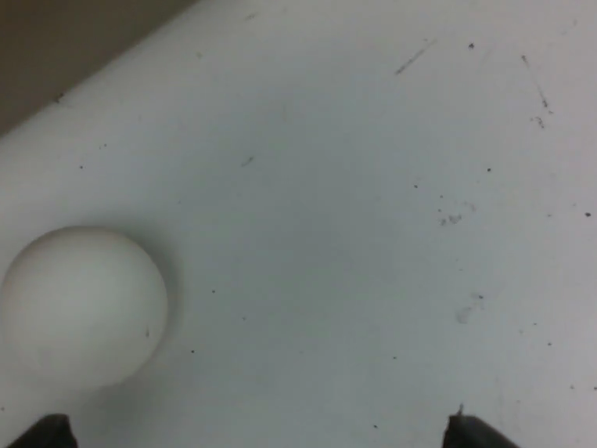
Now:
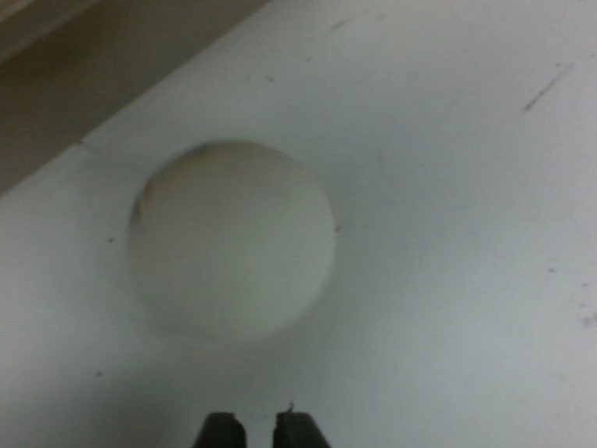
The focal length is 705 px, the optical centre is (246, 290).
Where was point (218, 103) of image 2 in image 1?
[161, 77]
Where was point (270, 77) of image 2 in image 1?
[200, 57]
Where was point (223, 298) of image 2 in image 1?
[165, 211]
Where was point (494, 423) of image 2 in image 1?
[369, 293]
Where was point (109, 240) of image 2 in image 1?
[80, 174]
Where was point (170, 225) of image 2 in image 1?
[125, 162]
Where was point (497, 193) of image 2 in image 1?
[375, 134]
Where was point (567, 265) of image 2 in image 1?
[429, 183]
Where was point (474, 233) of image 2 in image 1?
[357, 162]
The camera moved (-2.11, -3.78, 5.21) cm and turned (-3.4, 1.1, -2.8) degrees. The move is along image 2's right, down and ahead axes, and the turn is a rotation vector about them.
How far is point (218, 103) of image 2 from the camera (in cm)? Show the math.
Same point in image 1: (161, 77)
Lens distortion: small
Corrected for the turn = (161, 77) rotated by (3.4, -1.1, 2.8) degrees = (157, 26)
Shift in y = 26 - 103 = -77 px
Pixels from centre = 26 - 290 = -264 px
Depth = (focal length * move down - pixels from centre * move ahead) / shift = (705 * (-3.78) - (-264) * 5.21) / (-77) = (-2664.9 - (-1375.44)) / (-77) = -1289.46 / (-77) = 16.7 cm
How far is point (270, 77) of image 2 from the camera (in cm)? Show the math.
Same point in image 1: (200, 57)
Lens distortion: small
Corrected for the turn = (200, 57) rotated by (3.4, -1.1, 2.8) degrees = (198, 7)
Shift in x = 198 - 270 = -72 px
Pixels from centre = 198 - 246 = -48 px
Depth = (focal length * move right - pixels from centre * move ahead) / shift = (705 * (-2.11) - (-48) * 5.21) / (-72) = (-1487.55 - (-250.08)) / (-72) = -1237.47 / (-72) = 17.2 cm
